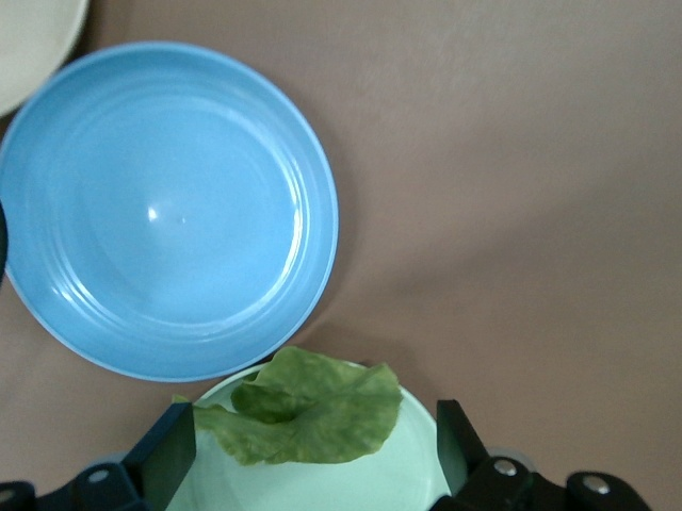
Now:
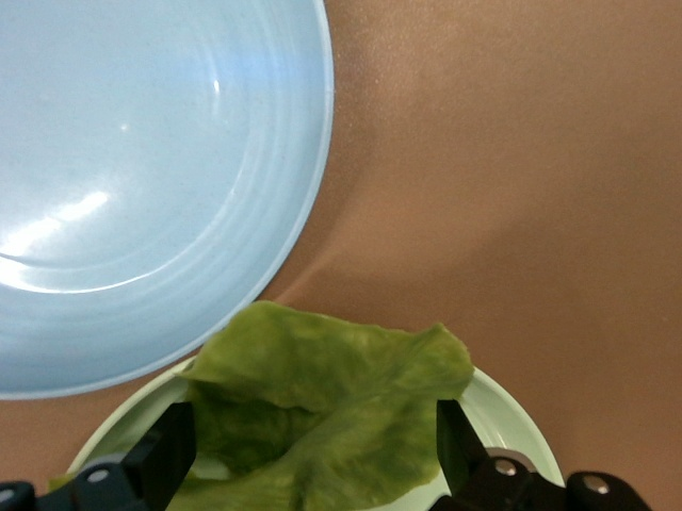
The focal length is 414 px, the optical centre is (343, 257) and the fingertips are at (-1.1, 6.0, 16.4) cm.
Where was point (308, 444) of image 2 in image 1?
[306, 417]
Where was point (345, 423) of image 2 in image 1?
[328, 409]
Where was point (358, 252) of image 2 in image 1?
[345, 315]
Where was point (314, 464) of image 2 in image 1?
[308, 430]
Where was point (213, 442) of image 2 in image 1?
[253, 410]
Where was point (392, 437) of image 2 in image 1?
[355, 422]
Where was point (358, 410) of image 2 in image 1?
[336, 402]
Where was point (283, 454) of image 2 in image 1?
[292, 419]
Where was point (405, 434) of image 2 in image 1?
[363, 422]
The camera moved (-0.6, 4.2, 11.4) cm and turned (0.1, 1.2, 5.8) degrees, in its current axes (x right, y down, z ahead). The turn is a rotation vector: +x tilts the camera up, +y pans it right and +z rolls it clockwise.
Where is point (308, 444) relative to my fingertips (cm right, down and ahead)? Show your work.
In image 1: (306, 417)
Lens distortion: small, but there's too little parallax to triangulate reliably
Estimated depth ≈ 15.2 cm
Right of the camera = (x - centre x) × depth / focal length = (308 - 343) × 15.2 / 414 = -1.3 cm
Down from the camera = (y - centre y) × depth / focal length = (444 - 257) × 15.2 / 414 = 6.9 cm
From the fingertips = (right, down, depth) - fingertips = (-1.3, 6.9, 15.2) - (-1.1, 6.0, 16.4) = (-0.2, 0.9, -1.2) cm
Would closing now pinch that exact spot? yes
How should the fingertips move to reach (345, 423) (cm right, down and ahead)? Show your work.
In image 1: (328, 409)
Lens distortion: small, but there's too little parallax to triangulate reliably
Estimated depth ≈ 15.2 cm
Right of the camera = (x - centre x) × depth / focal length = (345 - 343) × 15.2 / 414 = 0.1 cm
Down from the camera = (y - centre y) × depth / focal length = (423 - 257) × 15.2 / 414 = 6.1 cm
From the fingertips = (right, down, depth) - fingertips = (0.1, 6.1, 15.2) - (-1.1, 6.0, 16.4) = (1.2, 0.1, -1.2) cm
Would closing now pinch that exact spot? yes
